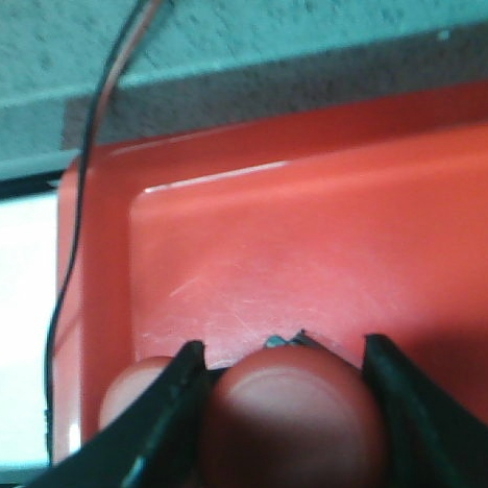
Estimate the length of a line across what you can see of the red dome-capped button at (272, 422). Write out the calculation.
True size ≈ 3.1 cm
Endpoints: (203, 422), (382, 422)
Apparent size = 382 − 203 = 179 px
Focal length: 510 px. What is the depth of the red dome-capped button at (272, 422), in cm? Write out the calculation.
Distance = focal length × true size ÷ apparent size = 510 × 3.1 ÷ 179 = 8.8 cm
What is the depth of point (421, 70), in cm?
19.2
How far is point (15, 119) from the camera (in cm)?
19.8
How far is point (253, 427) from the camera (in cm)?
8.6
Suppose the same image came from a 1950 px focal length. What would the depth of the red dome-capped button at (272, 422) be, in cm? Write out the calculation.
Distance = focal length × true size ÷ apparent size = 1950 × 3.1 ÷ 179 = 33.8 cm
